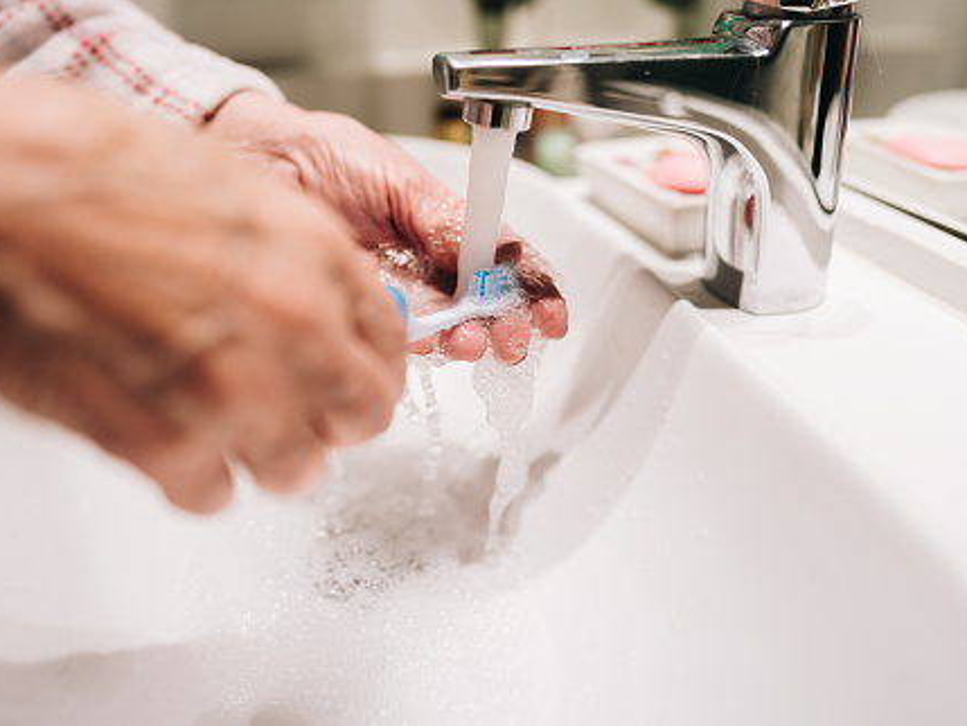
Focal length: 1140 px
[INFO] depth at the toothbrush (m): 0.573
